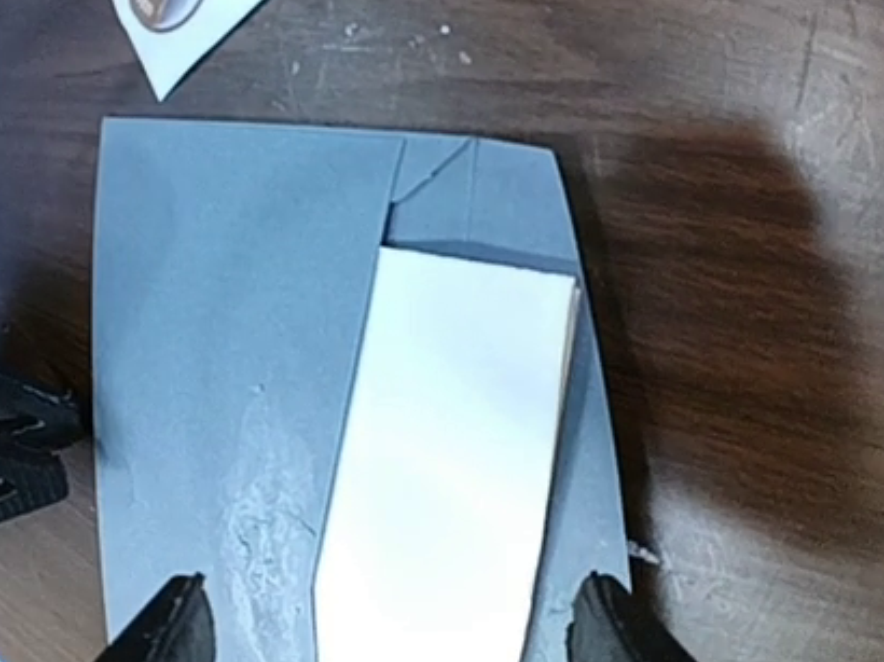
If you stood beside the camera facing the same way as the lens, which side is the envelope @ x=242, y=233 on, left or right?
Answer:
left
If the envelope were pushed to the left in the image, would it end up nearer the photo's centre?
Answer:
no
